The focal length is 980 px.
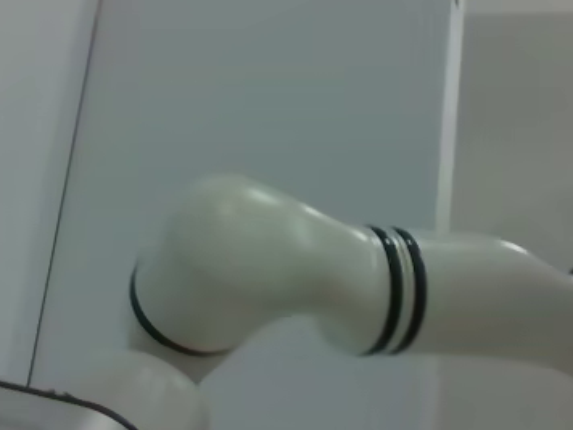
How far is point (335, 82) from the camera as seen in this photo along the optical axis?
945 millimetres

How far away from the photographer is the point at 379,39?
37.51 inches

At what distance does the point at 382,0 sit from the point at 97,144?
311mm

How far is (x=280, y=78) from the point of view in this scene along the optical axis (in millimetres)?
958

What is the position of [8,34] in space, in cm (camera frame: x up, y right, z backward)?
(16.0, -24.6, -86.8)

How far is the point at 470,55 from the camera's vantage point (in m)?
2.029

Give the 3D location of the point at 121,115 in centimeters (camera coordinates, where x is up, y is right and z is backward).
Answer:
(10.0, -16.4, -97.4)

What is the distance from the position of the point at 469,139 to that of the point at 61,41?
3.828 feet

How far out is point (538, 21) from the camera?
79.82 inches

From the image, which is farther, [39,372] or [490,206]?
[490,206]

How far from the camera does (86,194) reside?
3.119 feet

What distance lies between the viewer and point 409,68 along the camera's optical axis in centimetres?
93.7

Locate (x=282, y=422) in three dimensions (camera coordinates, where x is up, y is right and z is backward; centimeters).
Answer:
(-18.0, -0.3, -84.4)

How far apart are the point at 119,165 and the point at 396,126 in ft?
0.884

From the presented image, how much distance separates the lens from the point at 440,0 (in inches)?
37.65

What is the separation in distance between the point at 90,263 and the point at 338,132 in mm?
266

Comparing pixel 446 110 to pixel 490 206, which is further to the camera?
pixel 490 206

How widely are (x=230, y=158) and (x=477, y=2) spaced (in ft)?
4.170

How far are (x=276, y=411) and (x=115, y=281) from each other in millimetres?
199

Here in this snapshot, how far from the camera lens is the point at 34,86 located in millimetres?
907
